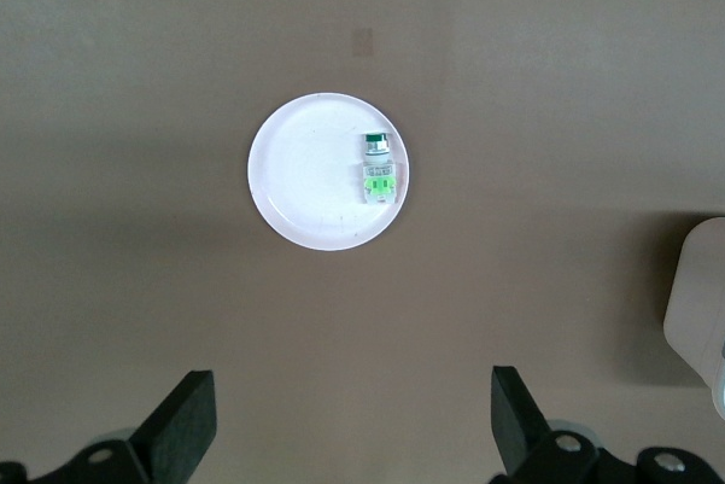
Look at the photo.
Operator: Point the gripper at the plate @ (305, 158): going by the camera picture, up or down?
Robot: up
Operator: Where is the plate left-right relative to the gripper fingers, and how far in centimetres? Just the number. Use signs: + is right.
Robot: -8.4
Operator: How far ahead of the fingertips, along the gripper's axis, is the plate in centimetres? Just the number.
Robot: 39.1
